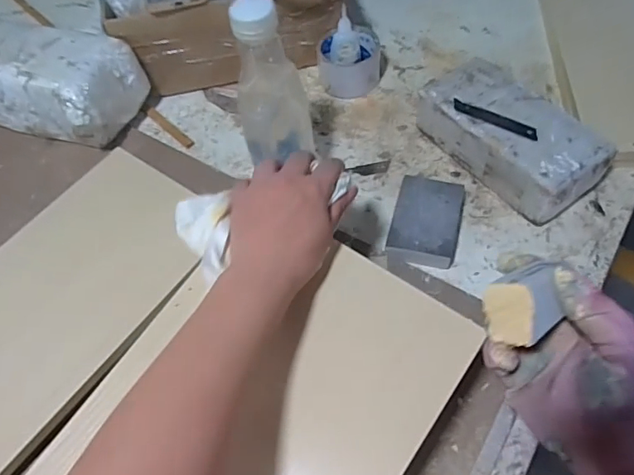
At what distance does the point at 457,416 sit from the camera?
0.42m

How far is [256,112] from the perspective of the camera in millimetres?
478

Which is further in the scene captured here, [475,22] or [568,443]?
[475,22]

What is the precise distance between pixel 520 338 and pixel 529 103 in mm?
372

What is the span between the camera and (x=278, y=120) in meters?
0.48

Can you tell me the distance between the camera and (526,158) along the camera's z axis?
1.647ft

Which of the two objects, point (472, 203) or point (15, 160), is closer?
point (472, 203)

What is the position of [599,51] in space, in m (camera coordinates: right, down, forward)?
(0.432, -0.284, 0.730)

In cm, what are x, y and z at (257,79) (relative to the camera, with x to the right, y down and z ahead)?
(-5.8, -15.5, 46.5)

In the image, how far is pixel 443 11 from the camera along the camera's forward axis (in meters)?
0.76

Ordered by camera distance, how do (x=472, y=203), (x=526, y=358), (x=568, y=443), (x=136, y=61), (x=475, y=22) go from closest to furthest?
(x=568, y=443) → (x=526, y=358) → (x=472, y=203) → (x=136, y=61) → (x=475, y=22)

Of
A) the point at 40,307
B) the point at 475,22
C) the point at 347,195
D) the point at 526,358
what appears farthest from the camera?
the point at 475,22

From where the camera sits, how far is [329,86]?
2.206ft

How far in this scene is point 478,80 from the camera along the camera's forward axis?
57.4cm

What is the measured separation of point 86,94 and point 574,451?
58.9 cm

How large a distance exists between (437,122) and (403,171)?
70mm

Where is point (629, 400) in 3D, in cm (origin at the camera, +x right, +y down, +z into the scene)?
(17.1, 8.9, 26.1)

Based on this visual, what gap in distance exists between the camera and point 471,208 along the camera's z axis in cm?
55.1

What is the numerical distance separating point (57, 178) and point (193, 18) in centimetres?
27.5

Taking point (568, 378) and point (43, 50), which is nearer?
point (568, 378)

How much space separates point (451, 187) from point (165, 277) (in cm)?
32.9

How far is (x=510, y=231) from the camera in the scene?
1.742 feet

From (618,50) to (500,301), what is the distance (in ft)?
2.08
